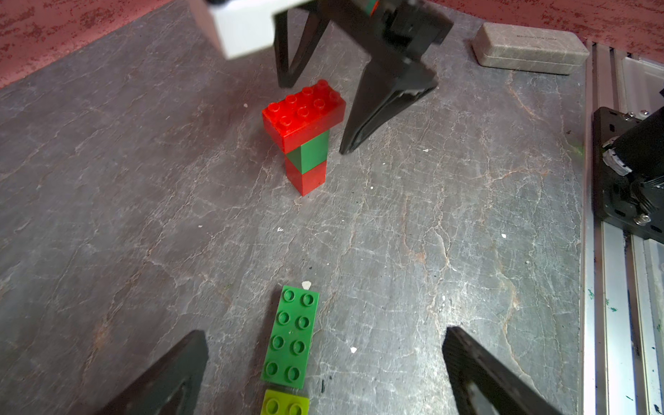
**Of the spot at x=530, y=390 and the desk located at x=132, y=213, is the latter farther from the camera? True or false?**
true

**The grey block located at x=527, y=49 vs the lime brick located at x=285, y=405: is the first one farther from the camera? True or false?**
true

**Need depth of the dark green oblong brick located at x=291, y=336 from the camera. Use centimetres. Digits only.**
18.8

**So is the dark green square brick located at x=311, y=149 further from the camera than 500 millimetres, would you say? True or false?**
false

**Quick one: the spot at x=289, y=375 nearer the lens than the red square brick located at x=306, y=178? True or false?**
true

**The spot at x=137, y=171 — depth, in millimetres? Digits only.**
264

